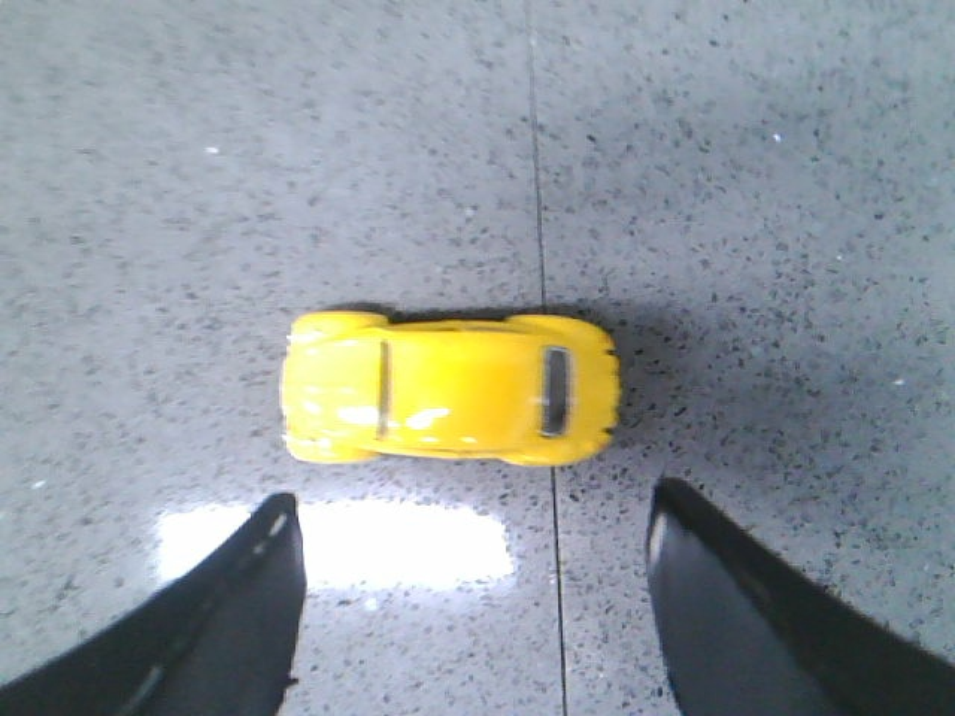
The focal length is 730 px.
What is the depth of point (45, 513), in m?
0.254
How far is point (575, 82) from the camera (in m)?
0.247
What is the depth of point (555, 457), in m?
0.218
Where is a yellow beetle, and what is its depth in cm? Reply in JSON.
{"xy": [518, 388], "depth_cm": 20.9}
